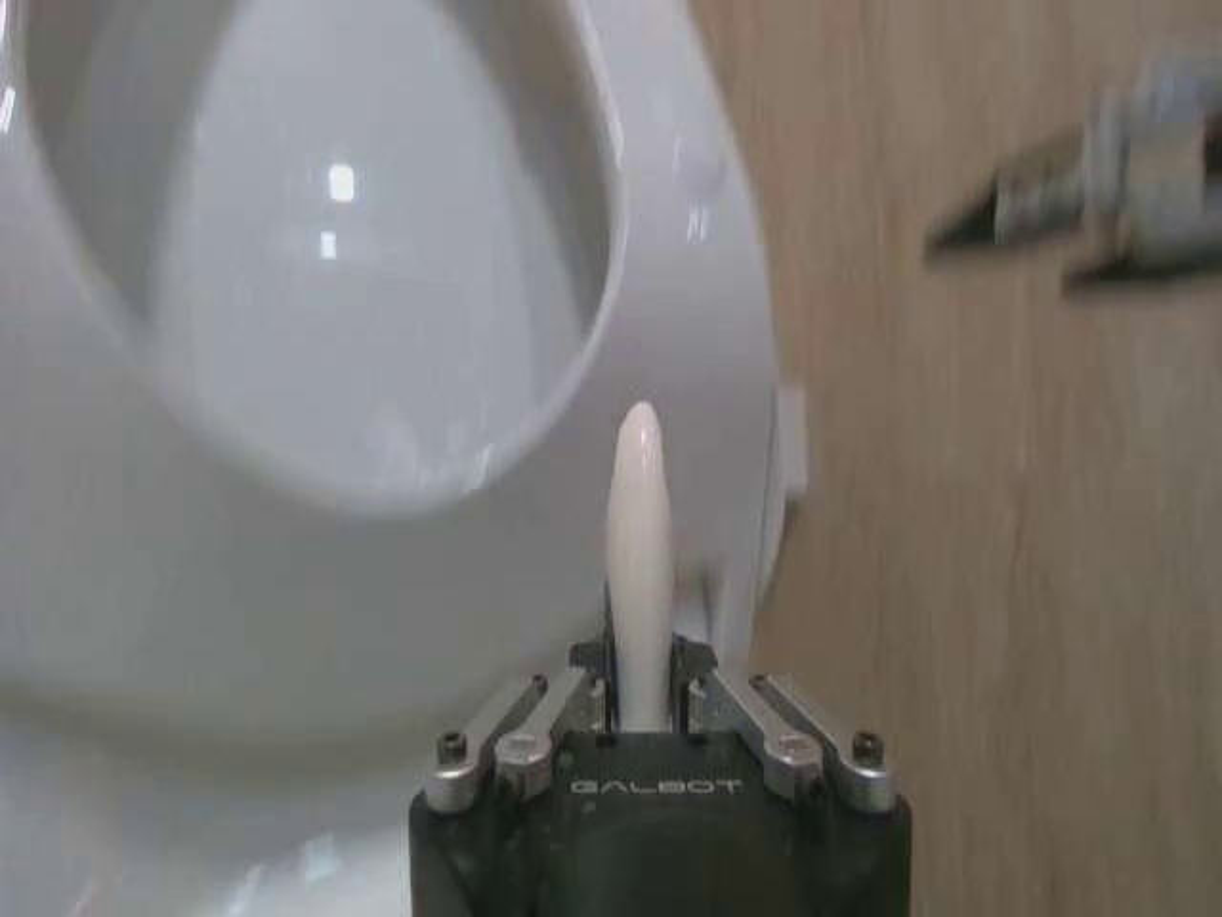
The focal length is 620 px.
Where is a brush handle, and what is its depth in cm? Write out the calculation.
Pixel: (638, 554)
Edges: (606, 569), (673, 566)
Apparent span = sqrt((673 - 606)**2 + (569 - 566)**2) = 67 px
Real span ~ 1.9 cm
Depth = focal length * real span / apparent span = 620 * 1.9 / 67 = 17.6 cm
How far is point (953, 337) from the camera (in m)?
0.565
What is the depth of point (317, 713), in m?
0.220
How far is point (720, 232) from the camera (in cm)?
29.2
